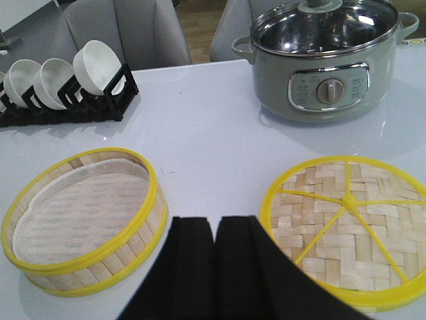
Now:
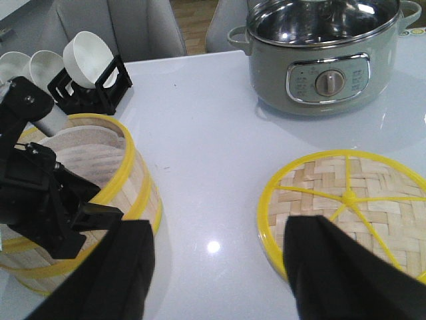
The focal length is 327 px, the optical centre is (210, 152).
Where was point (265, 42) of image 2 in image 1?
[268, 51]
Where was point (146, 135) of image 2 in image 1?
[152, 140]
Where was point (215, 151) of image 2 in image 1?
[220, 156]
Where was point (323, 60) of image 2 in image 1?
[324, 69]
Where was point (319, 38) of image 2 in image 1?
[321, 48]
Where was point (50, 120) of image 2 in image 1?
moved
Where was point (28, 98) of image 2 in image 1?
moved
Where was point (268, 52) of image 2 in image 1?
[271, 61]
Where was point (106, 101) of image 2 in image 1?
[114, 107]
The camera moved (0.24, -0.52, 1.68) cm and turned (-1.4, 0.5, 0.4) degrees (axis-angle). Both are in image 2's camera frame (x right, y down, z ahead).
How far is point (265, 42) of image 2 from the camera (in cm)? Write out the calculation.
In image 1: (268, 51)
Lens distortion: small
Corrected for the turn = (268, 51) rotated by (1.4, -0.5, -0.4) degrees = (265, 42)
Shift in x = 265 - 265 = 0 px, too small to triangulate
Depth by eye ≈ 50.3 cm
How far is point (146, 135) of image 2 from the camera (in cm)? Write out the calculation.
In image 1: (152, 140)
Lens distortion: small
Corrected for the turn = (152, 140) rotated by (1.4, -0.5, -0.4) degrees = (149, 132)
Shift in x = 149 - 146 = 3 px, too small to triangulate
Depth by eye ≈ 62.8 cm
